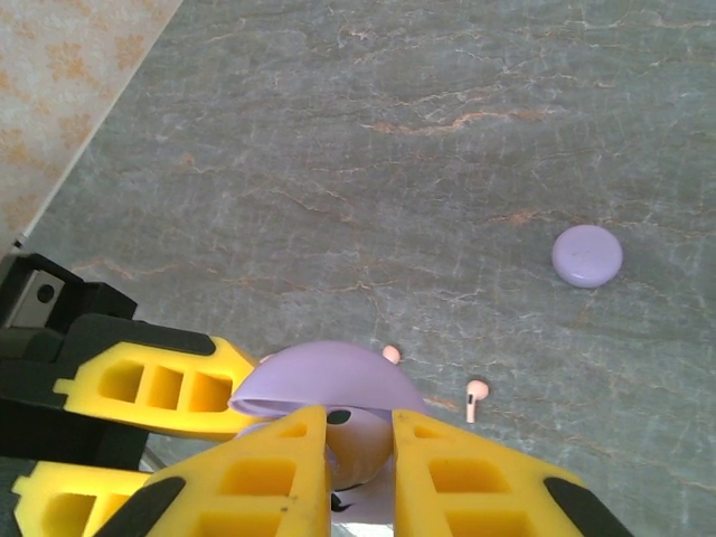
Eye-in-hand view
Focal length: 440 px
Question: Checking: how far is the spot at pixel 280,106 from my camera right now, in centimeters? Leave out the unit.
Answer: 49.3

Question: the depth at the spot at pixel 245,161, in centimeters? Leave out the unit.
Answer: 48.6

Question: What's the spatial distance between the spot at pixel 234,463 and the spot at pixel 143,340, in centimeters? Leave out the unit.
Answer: 6.9

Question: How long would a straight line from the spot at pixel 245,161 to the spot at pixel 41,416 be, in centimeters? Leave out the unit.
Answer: 39.8

